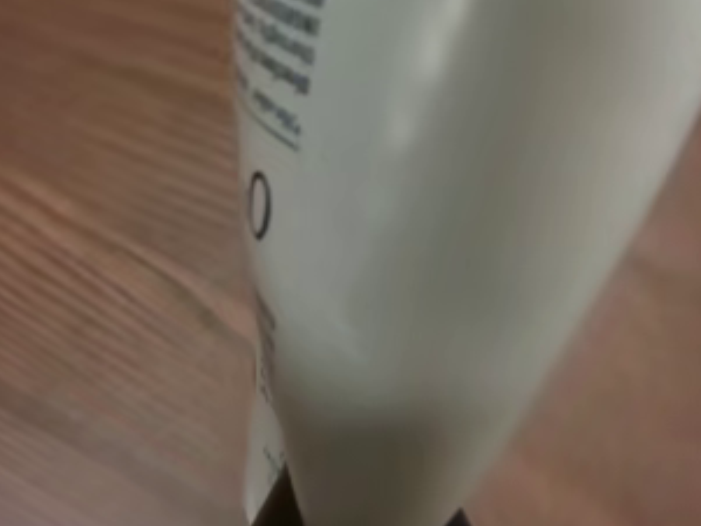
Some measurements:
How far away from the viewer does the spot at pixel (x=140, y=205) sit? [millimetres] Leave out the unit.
314

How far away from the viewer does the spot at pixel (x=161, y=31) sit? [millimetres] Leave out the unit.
315

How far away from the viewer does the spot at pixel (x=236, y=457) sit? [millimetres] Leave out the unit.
312

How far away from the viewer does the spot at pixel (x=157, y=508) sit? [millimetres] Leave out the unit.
312

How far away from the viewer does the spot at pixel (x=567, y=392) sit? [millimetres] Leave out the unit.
311

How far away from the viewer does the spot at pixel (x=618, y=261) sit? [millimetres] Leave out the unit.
300

